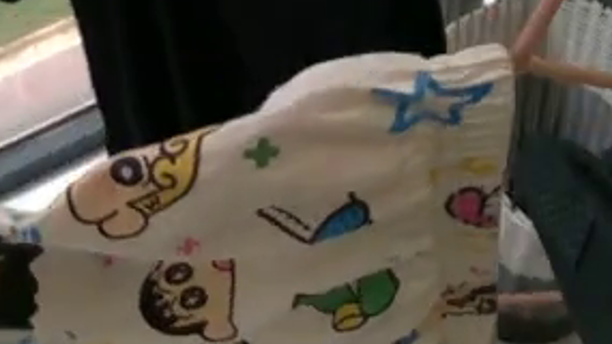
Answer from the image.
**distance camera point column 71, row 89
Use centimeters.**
160.3 cm

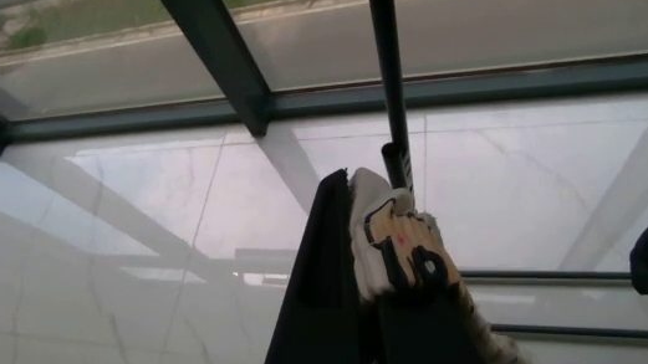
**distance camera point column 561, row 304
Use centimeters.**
105.2 cm

